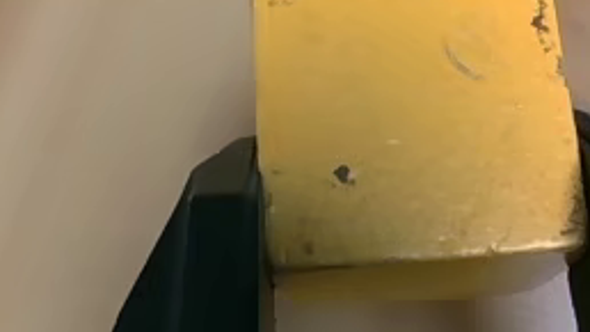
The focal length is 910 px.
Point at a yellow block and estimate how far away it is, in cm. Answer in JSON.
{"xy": [417, 133], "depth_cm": 11.6}
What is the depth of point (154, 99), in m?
0.199
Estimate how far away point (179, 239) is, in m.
0.103
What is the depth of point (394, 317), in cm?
17.9
